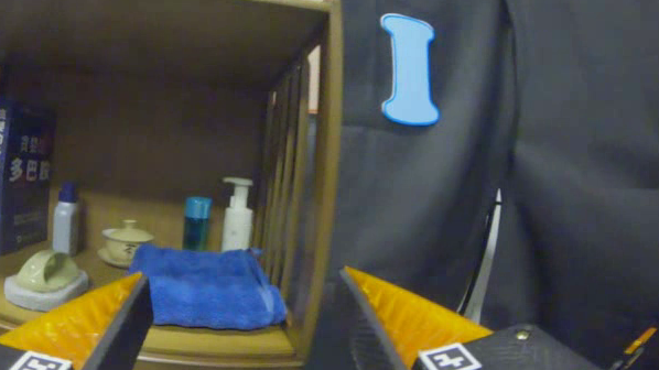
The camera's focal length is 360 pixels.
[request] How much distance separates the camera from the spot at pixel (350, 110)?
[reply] The camera is 0.73m from the spot at pixel (350, 110).
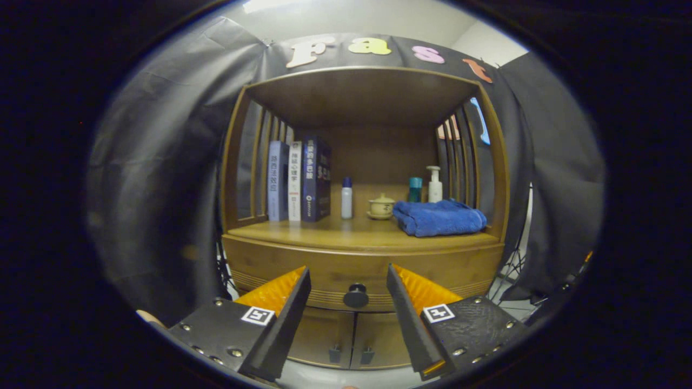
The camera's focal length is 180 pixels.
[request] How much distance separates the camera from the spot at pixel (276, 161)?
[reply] The camera is 0.44m from the spot at pixel (276, 161).
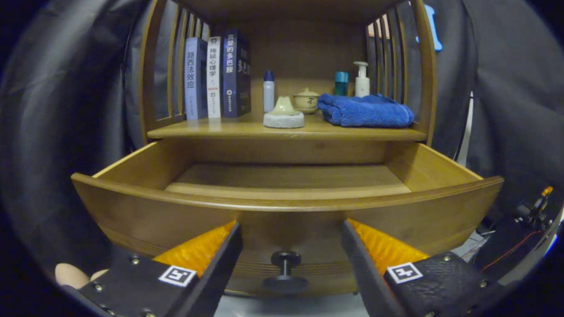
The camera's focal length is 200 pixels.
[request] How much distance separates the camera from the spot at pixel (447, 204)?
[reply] The camera is 0.14m from the spot at pixel (447, 204).
